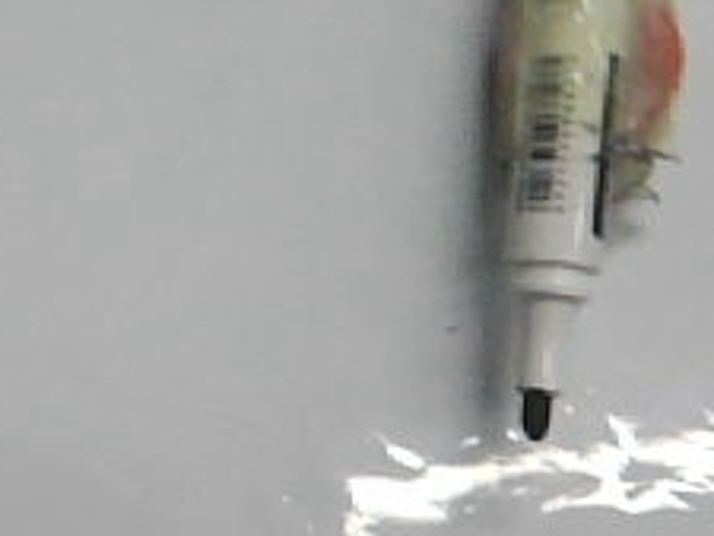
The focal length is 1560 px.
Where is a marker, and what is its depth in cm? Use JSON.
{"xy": [595, 45], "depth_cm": 23.6}
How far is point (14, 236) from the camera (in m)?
0.26
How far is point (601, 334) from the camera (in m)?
0.26
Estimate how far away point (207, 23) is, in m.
0.26
